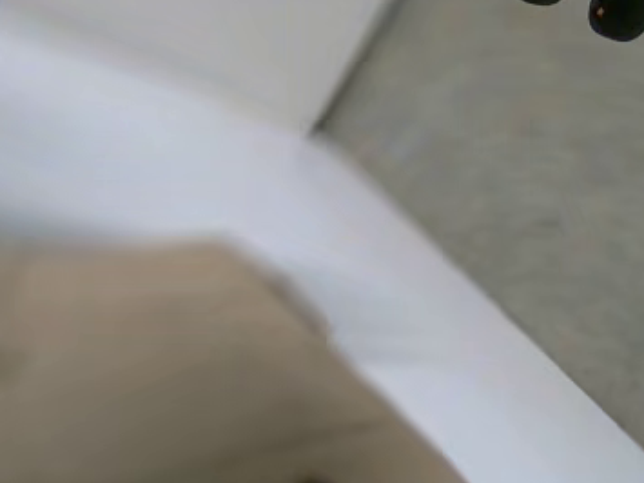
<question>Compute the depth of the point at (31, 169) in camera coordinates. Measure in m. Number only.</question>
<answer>0.449</answer>
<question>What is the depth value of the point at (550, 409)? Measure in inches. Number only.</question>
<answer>22.9</answer>
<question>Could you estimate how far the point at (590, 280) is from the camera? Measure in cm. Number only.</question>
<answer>68.0</answer>
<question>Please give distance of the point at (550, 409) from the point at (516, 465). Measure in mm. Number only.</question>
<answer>134</answer>
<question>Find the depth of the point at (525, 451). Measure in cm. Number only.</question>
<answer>49.0</answer>
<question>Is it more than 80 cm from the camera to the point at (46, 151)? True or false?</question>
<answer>false</answer>
